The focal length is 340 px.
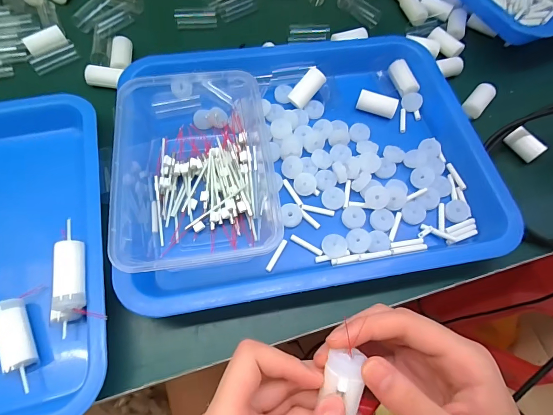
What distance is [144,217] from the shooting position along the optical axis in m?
0.298

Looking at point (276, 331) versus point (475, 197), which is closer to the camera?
point (276, 331)

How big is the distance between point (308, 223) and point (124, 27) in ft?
1.082

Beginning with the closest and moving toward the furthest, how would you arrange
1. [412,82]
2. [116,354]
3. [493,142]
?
[116,354] < [493,142] < [412,82]

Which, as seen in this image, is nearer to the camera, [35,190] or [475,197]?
[475,197]

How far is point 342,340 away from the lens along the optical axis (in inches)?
6.95

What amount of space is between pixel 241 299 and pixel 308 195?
11.8 cm

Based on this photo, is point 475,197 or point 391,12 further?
point 391,12

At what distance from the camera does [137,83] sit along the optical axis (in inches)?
11.40

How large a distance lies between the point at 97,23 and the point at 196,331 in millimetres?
372

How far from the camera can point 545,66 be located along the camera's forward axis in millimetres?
421

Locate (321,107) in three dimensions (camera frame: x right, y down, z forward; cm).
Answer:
(4.8, -10.5, 35.7)

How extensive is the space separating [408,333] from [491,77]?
38.3cm

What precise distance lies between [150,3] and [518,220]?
1.547 feet

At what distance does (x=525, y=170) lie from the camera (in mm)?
347

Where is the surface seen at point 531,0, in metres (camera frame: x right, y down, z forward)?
(0.321, -0.260, 0.426)

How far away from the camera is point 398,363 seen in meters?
0.211

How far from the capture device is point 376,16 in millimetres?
420

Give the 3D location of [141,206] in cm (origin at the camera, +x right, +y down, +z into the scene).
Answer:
(-11.9, -0.1, 29.9)

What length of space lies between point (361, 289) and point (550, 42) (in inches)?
16.96

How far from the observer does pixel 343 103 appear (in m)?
0.363

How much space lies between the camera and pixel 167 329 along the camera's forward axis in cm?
26.3

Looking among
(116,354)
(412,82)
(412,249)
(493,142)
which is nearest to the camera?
(116,354)
